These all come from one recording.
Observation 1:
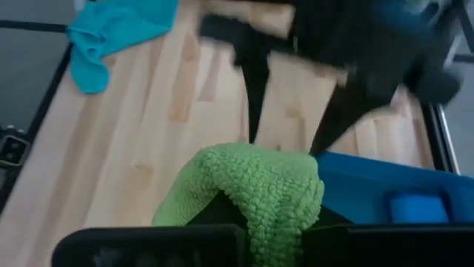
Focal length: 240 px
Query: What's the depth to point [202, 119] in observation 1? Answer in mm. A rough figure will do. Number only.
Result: 459
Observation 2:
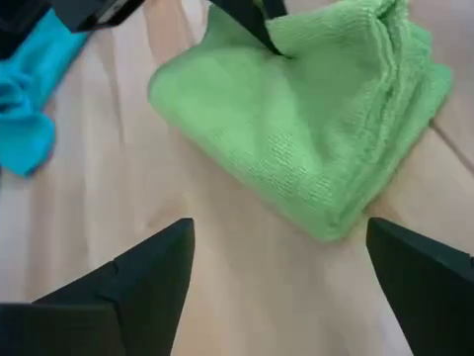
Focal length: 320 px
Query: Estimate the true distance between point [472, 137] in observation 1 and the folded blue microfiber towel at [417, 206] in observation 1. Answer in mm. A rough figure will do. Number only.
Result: 1398
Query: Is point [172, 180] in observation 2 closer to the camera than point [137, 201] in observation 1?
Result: Yes.
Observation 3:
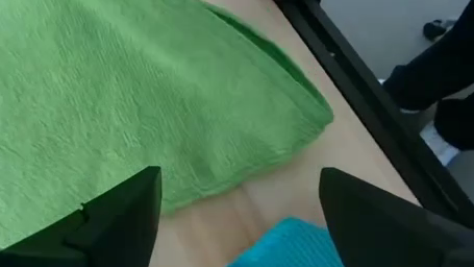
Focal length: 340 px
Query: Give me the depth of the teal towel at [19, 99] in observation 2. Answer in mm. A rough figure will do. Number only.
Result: 371
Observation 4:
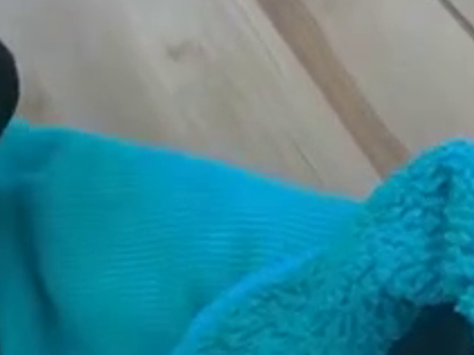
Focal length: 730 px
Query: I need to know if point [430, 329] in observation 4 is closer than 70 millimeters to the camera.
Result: No.
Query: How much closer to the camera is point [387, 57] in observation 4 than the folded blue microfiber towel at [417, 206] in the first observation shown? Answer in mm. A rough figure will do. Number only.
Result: 155
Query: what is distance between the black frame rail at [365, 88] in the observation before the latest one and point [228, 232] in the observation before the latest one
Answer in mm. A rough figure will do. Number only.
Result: 92
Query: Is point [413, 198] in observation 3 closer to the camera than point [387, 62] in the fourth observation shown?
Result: Yes.
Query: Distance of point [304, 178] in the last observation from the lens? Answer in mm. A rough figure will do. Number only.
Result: 219
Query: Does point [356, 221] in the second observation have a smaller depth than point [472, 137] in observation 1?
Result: Yes.
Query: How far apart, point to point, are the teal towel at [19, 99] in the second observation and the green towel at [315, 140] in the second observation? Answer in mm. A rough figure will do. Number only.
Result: 360
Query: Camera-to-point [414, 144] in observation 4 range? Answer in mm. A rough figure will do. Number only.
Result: 198
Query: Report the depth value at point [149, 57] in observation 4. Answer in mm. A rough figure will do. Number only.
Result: 273
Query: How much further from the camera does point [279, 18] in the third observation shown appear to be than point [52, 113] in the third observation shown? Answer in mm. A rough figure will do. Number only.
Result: 31
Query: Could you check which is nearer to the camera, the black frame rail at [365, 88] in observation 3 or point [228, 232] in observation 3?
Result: point [228, 232] in observation 3
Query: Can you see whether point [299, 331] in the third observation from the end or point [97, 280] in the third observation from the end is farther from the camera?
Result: point [299, 331] in the third observation from the end
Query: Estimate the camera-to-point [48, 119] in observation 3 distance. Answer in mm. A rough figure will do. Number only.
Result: 140
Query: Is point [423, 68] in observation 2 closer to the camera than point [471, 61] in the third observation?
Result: Yes.
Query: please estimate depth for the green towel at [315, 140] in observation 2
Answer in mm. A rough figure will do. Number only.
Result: 154
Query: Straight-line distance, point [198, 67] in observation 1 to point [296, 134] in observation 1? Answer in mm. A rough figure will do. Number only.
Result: 243
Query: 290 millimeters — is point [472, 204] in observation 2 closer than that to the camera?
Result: Yes.
